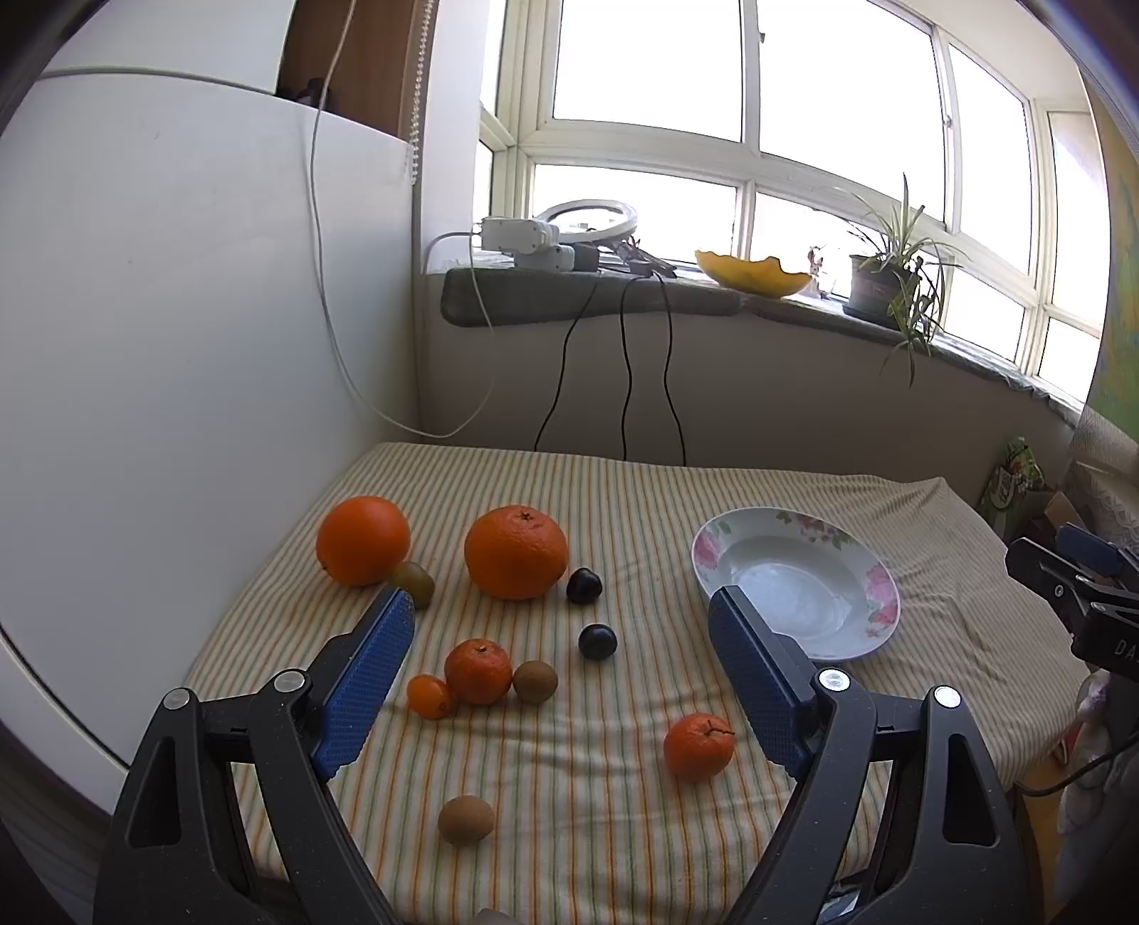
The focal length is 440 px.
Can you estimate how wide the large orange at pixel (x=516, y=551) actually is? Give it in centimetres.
7.2 centimetres
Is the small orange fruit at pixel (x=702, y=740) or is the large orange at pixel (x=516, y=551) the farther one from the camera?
the large orange
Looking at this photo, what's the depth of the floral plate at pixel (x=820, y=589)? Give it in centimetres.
31.0 centimetres
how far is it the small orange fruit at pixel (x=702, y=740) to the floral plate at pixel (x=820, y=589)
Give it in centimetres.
19.9 centimetres
